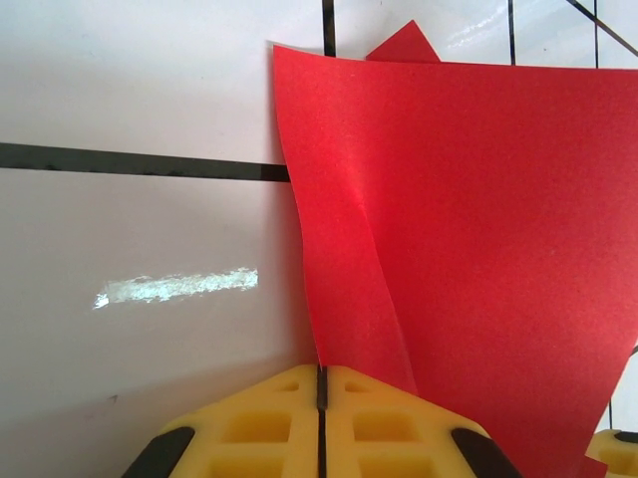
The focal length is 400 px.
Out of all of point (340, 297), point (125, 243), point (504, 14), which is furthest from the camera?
point (504, 14)

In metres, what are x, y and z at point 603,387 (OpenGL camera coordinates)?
(0.081, -0.042, -0.111)

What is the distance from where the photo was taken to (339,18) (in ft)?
0.344

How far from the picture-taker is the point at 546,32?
0.183m

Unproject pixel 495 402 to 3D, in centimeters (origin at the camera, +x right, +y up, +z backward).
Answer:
(5.1, -4.6, -11.1)

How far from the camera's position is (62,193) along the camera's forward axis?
6.6cm

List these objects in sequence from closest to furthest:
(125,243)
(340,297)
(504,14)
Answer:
1. (125,243)
2. (340,297)
3. (504,14)

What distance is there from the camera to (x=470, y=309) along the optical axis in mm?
108

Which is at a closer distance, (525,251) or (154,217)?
(154,217)

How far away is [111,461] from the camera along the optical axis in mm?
70

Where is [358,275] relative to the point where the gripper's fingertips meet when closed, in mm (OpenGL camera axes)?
(9, 25, -7)

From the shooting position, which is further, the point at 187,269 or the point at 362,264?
the point at 362,264

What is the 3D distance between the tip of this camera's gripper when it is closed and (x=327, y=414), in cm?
2.6

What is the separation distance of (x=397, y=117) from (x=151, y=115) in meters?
0.060

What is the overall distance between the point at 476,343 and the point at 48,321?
100 mm

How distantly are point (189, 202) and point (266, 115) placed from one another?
28 millimetres

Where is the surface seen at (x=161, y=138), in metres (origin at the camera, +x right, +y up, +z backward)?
(-0.030, 0.020, -0.076)

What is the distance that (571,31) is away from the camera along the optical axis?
202mm

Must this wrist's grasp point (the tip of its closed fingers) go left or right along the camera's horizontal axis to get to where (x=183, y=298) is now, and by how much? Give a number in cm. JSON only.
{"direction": "left", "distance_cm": 2.8}

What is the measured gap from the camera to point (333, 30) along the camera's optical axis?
0.103 m

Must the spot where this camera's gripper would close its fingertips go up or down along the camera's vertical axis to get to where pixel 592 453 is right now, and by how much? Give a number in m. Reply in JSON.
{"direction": "down", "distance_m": 0.035}

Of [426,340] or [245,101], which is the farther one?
[426,340]

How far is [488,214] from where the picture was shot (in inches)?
4.14

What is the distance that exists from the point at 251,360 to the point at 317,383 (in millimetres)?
17

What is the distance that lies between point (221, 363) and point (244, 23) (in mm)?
75

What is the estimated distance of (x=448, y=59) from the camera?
0.441 feet

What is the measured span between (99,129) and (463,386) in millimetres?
108
